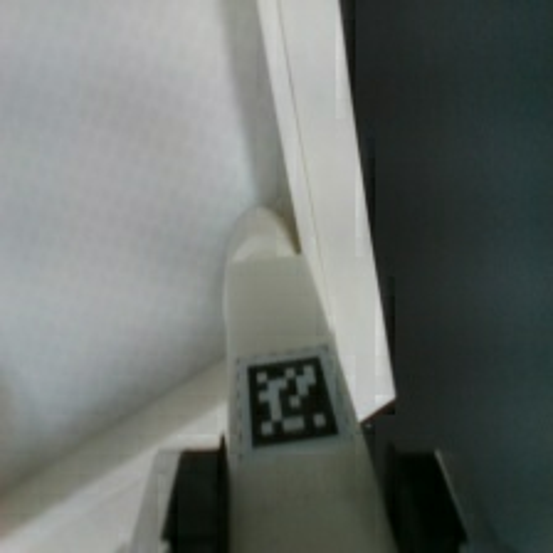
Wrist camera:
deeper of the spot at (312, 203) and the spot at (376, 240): The spot at (376, 240).
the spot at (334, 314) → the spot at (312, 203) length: 29 millimeters.
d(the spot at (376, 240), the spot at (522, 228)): 73 millimeters.
